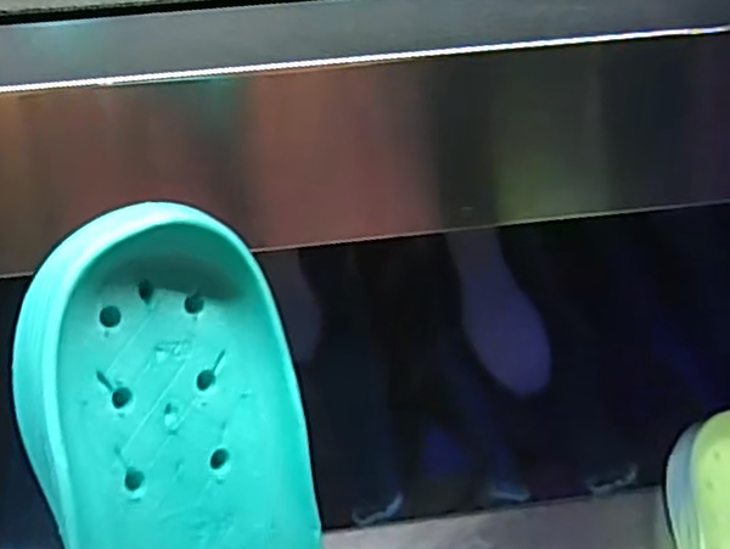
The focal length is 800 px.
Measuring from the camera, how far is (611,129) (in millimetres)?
727

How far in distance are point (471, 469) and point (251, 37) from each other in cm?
51.3

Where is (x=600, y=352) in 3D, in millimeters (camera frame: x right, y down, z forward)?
(211, 65, 764)

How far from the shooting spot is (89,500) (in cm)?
21.7

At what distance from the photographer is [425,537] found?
1.988ft

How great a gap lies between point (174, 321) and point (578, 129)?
563 mm

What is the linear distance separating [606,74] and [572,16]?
44.0 cm

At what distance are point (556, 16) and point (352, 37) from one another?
0.077 meters

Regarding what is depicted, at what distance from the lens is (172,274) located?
236 mm

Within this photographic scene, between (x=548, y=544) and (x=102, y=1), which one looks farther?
(x=548, y=544)

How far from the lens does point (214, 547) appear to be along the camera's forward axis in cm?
23.5

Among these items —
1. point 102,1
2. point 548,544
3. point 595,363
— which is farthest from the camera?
point 595,363

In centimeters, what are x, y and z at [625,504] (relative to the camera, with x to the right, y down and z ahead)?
(19.2, 16.6, 65.0)

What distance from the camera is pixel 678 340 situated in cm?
77.4

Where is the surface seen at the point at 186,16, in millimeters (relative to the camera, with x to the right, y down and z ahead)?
(-67, -97, 284)

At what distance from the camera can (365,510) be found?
67.1 cm

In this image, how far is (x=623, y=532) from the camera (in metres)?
0.636

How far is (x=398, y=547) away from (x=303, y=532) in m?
0.379

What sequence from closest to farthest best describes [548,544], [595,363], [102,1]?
[102,1] → [548,544] → [595,363]

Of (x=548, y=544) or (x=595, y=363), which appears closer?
(x=548, y=544)

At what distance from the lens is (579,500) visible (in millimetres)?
639

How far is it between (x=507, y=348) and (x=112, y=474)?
559 mm
